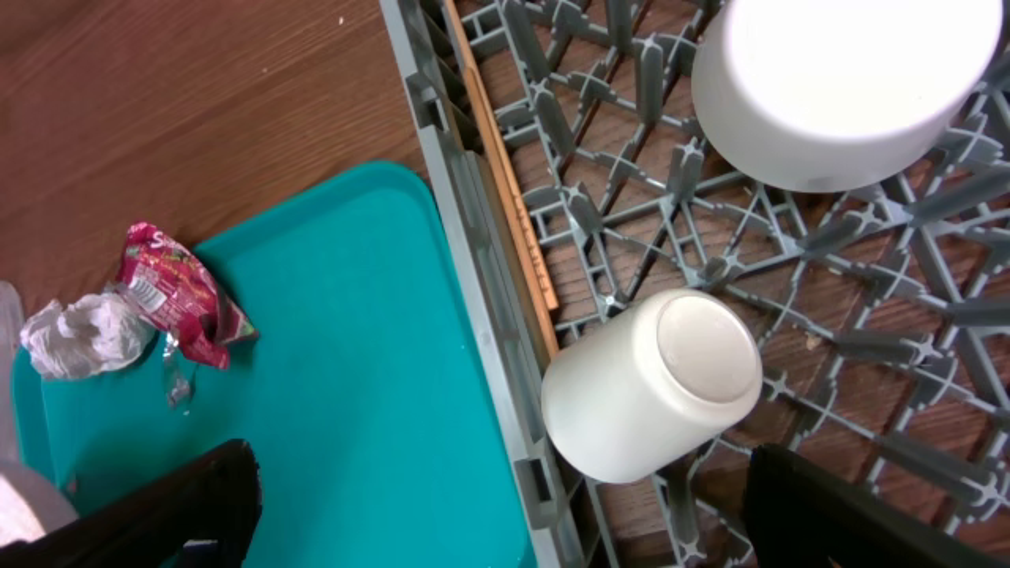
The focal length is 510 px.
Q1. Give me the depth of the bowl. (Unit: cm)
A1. 20.5

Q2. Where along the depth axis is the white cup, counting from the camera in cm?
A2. 19.0

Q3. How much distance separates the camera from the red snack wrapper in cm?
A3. 37.7

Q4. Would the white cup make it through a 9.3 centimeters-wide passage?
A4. yes

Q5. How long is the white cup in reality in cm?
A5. 9.3

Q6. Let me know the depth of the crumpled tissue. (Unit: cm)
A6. 38.2

